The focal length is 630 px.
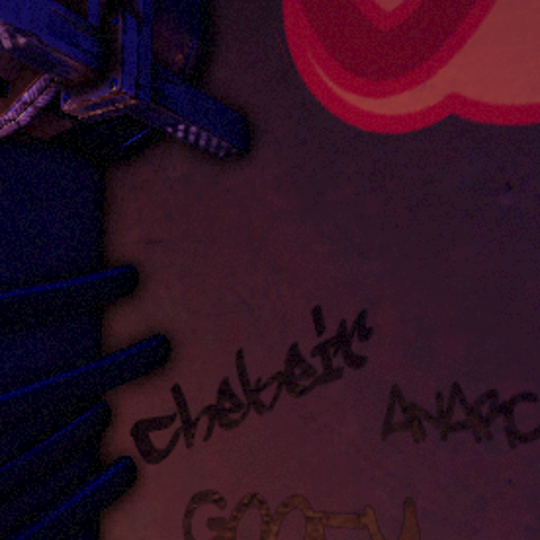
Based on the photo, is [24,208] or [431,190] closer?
[431,190]

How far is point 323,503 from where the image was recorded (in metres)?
3.01

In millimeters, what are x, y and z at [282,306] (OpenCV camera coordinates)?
(94, 199, 3325)

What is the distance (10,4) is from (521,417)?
8.21ft

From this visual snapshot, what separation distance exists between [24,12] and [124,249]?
1686mm

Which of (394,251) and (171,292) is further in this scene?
(171,292)

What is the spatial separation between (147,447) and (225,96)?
2033mm

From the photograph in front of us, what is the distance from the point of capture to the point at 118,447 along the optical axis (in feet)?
12.5

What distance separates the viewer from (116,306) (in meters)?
4.00

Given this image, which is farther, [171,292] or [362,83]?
[171,292]

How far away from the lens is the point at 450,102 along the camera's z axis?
295cm

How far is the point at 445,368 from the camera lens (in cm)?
276

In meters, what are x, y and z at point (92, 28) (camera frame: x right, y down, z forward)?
(-0.67, -0.96, 2.80)

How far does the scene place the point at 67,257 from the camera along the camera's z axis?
154 inches

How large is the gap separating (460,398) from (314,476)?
861mm

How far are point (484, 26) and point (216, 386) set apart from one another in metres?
2.28

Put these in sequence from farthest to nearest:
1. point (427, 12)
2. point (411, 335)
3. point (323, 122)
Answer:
point (323, 122), point (427, 12), point (411, 335)

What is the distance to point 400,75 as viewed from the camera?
10.3 feet

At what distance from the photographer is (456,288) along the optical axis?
9.15ft

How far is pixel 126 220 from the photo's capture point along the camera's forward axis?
4060 millimetres

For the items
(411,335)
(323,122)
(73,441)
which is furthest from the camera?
(73,441)

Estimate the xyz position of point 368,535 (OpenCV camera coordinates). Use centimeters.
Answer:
(48, 126, 285)

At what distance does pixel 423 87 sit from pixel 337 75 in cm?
50
